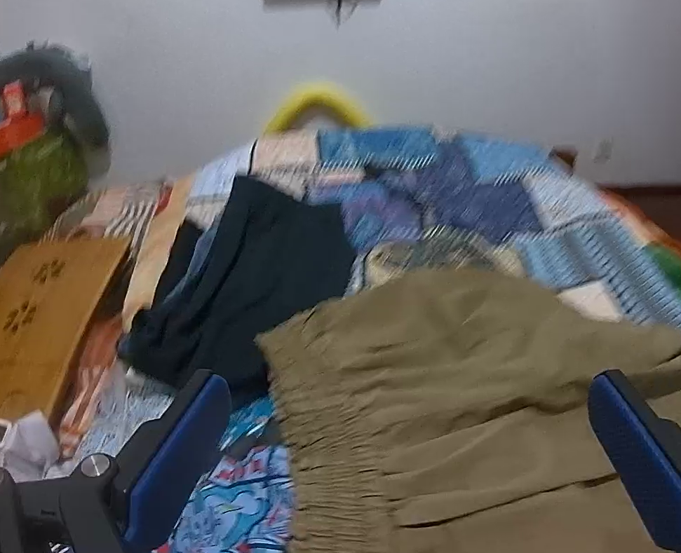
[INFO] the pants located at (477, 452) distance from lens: 245 mm
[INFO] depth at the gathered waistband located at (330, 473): 245 mm
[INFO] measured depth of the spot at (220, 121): 1504 mm
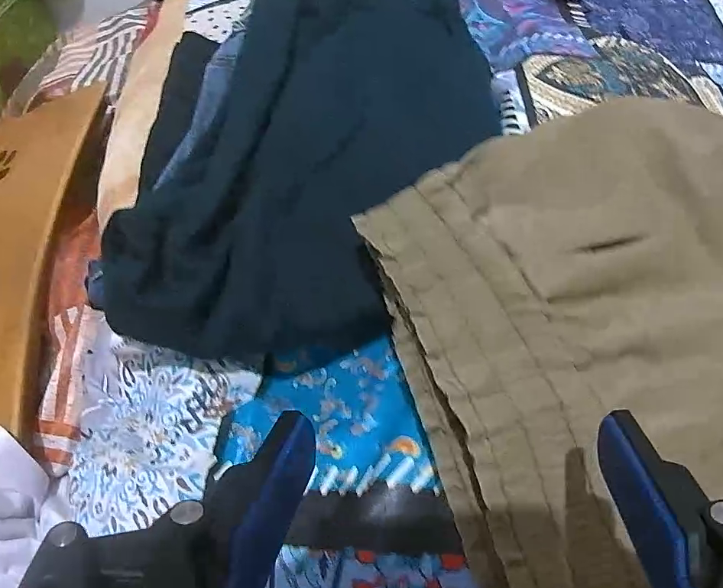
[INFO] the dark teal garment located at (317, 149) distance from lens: 292 mm
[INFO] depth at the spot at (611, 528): 112 mm
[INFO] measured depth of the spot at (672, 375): 143 mm
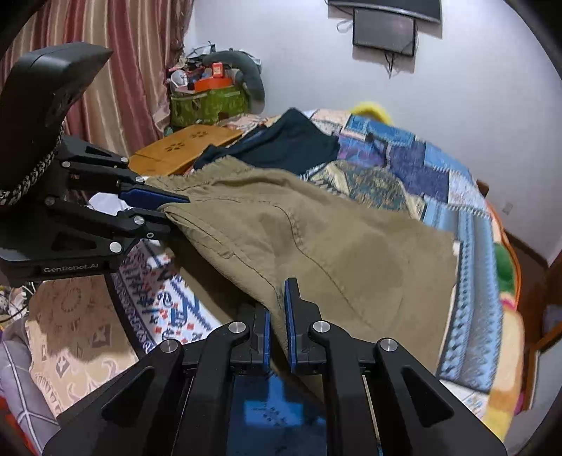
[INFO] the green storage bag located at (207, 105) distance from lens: 1312 mm
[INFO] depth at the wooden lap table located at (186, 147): 707 mm
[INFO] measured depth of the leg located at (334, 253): 187 mm
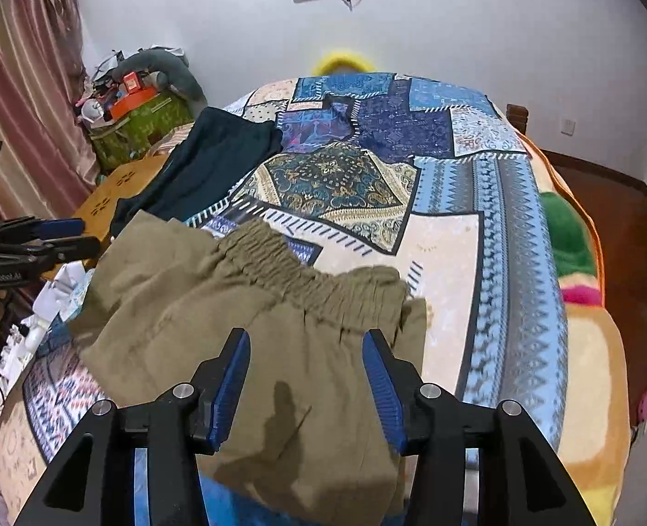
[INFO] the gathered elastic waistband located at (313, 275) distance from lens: 227 mm
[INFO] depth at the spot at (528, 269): 222 mm
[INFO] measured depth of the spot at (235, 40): 1114 mm
